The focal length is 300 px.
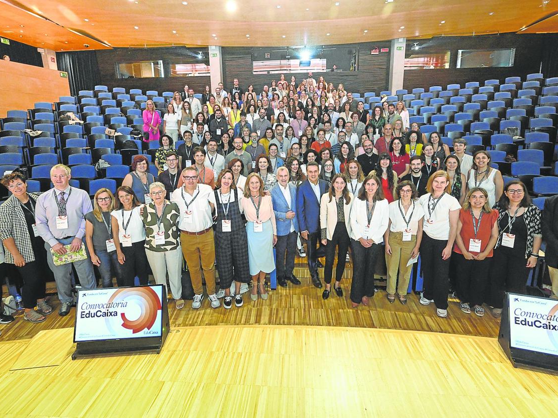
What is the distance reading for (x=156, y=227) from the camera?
2.85 meters

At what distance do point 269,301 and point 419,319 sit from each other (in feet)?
5.07

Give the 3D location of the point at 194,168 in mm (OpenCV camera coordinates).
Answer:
(-848, -407, 2965)

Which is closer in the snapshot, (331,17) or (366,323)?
(366,323)

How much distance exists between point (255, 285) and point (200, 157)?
171cm

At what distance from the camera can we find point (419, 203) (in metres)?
2.97

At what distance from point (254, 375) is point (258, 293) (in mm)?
1559

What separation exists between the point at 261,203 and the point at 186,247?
874 mm

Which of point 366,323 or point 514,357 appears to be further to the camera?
point 366,323

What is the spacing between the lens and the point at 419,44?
12600 millimetres

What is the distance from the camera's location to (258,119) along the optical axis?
6056 millimetres

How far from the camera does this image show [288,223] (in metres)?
3.27

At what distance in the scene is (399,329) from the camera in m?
2.84

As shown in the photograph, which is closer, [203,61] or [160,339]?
[160,339]

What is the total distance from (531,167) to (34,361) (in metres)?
6.54

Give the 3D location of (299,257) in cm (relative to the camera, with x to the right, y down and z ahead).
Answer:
(29, 67, 416)

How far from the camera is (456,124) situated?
6.86 meters

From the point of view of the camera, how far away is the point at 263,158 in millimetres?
3606

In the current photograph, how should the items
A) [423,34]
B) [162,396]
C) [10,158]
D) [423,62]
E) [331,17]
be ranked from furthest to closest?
[423,62], [423,34], [331,17], [10,158], [162,396]

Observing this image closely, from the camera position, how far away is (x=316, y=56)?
13.0m

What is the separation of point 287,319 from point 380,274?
128 cm

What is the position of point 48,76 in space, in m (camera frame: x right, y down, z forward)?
(-7.80, -4.49, 9.92)

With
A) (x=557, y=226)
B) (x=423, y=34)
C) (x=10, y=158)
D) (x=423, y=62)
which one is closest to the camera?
(x=557, y=226)
